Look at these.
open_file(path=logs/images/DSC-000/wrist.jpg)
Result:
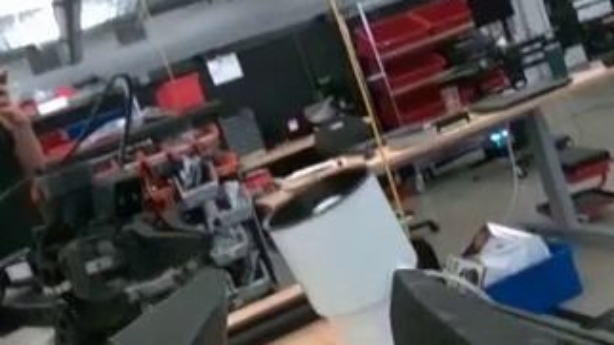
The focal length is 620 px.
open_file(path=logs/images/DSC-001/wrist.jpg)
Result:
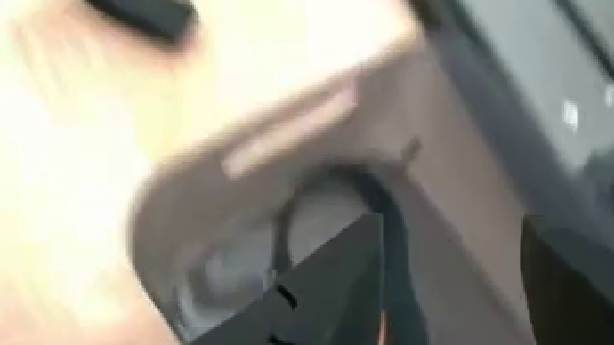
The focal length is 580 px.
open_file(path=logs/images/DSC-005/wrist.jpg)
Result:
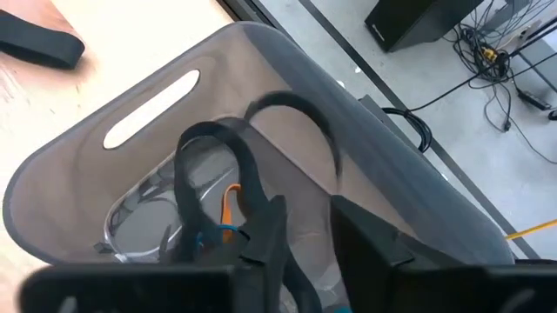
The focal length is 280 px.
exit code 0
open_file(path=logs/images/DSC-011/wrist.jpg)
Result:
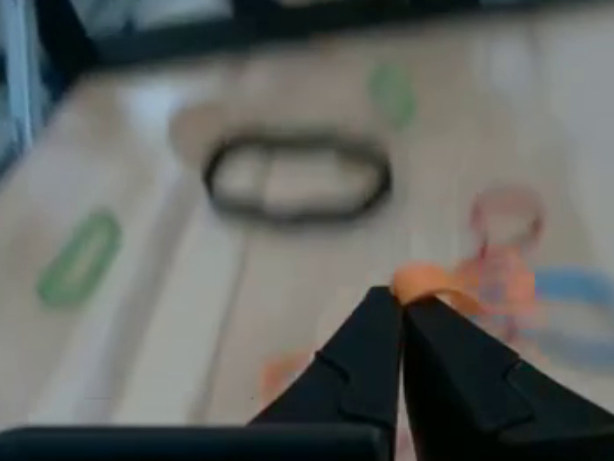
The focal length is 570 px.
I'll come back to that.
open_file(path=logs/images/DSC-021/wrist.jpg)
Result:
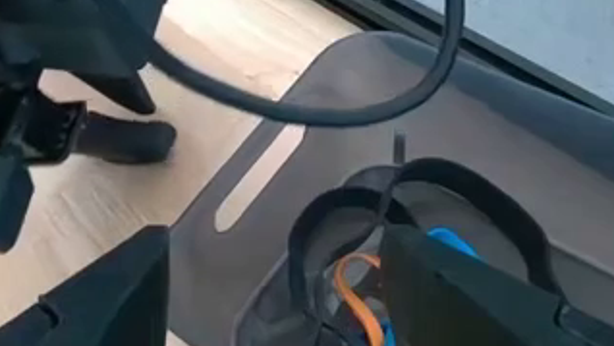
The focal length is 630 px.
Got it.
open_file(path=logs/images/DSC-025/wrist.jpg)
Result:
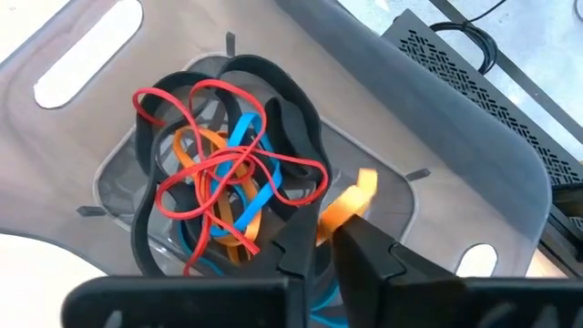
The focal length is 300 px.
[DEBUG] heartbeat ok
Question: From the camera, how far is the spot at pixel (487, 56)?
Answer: 101cm

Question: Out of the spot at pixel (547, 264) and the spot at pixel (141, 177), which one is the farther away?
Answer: the spot at pixel (547, 264)

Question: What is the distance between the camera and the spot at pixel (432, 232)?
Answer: 18cm

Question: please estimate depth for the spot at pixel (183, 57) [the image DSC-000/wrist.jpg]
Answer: 506cm

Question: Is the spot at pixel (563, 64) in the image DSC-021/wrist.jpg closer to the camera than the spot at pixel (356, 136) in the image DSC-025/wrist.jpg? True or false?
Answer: false

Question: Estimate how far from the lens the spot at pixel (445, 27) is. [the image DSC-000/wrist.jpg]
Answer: 518cm

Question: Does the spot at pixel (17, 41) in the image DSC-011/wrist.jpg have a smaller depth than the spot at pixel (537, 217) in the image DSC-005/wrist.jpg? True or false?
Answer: true

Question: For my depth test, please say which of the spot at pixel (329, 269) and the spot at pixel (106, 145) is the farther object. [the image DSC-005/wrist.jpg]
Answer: the spot at pixel (329, 269)

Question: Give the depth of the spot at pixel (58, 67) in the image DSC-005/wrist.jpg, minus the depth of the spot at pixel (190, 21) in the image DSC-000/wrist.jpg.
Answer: -488cm

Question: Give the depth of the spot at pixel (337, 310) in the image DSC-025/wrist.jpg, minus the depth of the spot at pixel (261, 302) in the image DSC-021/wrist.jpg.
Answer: -12cm

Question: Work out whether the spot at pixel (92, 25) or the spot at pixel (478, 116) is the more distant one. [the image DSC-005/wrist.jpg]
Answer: the spot at pixel (478, 116)

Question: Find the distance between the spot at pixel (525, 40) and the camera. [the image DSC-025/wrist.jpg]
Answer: 135cm

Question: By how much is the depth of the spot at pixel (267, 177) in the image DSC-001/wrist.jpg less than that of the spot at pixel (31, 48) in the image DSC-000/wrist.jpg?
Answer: 460cm

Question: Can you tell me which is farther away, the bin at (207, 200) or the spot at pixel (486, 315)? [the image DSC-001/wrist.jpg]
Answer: the spot at pixel (486, 315)

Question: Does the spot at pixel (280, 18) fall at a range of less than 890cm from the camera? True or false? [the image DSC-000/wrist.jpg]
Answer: true

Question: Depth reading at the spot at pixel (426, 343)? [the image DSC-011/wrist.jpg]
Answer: 8cm

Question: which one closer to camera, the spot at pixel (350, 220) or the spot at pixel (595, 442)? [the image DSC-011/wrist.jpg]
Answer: the spot at pixel (595, 442)

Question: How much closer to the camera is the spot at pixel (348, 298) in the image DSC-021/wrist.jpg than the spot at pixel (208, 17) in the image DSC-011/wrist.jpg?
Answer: 32cm

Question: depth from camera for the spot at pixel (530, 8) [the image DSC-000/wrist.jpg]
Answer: 557cm

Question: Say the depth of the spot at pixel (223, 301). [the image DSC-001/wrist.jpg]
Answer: 24cm

